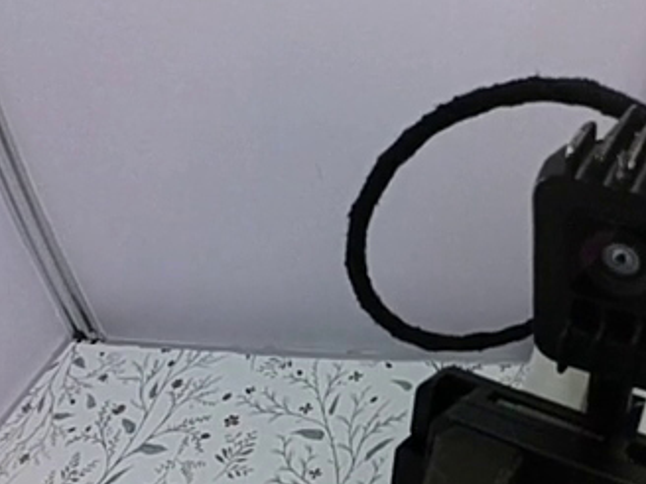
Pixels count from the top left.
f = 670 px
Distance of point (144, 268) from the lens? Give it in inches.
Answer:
Approximately 32.5 inches.
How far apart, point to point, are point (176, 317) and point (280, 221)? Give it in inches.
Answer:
About 9.3 inches, straight-line.
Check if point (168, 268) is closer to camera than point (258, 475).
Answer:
Nope
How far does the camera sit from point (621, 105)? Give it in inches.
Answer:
That's 5.3 inches.
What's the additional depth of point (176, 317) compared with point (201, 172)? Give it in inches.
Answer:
Estimated 5.5 inches.
